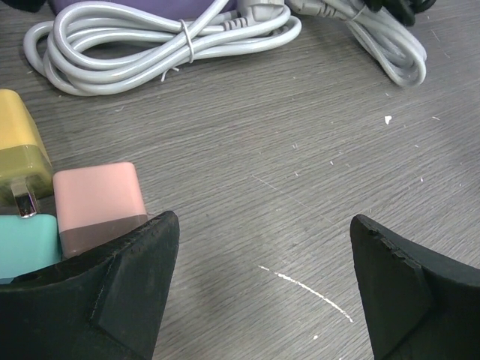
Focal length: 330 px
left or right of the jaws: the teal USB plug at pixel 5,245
left
